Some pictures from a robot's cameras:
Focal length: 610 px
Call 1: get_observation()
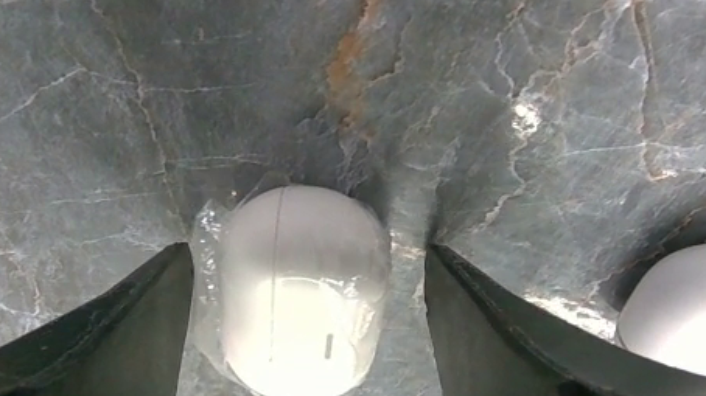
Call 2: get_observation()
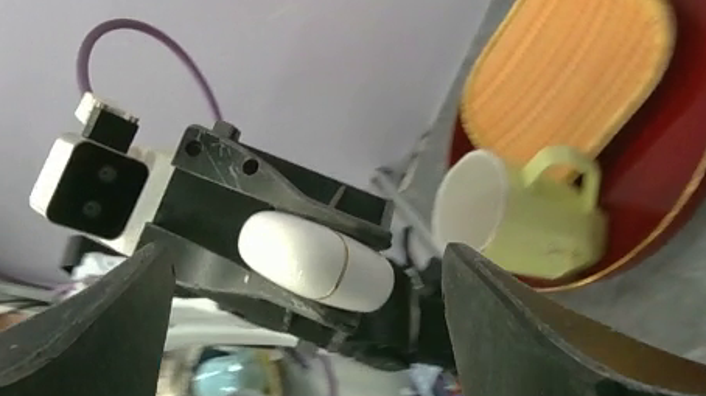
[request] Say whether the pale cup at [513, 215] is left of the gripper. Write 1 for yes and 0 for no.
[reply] 0
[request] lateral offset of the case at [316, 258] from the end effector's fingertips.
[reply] right 2 mm
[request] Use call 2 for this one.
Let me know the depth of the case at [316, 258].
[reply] approximately 183 mm
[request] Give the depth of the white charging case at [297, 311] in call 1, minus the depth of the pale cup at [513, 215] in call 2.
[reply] -275 mm
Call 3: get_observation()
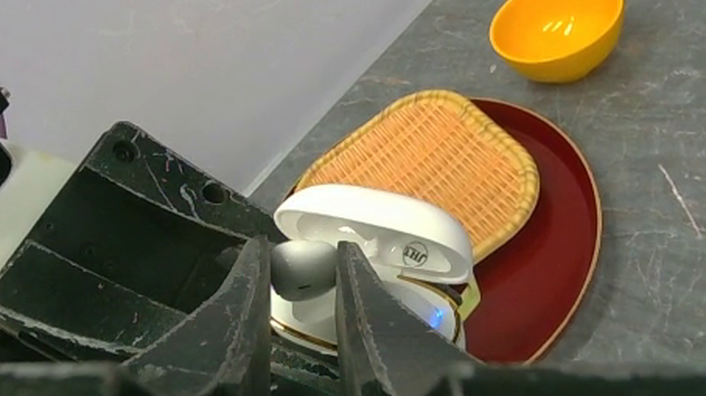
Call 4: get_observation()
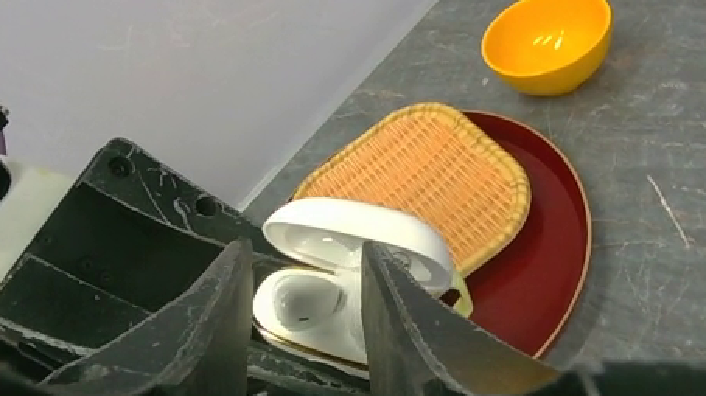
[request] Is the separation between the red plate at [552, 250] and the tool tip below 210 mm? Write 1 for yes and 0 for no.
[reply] 0
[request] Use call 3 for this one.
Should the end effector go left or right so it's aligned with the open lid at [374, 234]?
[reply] right
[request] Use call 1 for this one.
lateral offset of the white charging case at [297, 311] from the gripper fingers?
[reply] left 2 mm
